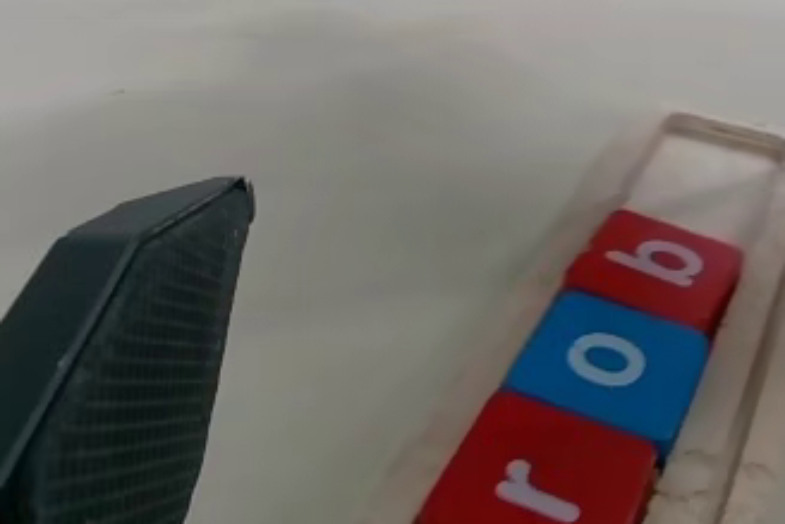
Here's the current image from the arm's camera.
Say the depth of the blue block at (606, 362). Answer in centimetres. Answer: Approximately 18.5 centimeters.
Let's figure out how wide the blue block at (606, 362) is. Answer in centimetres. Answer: Approximately 3.4 centimeters.
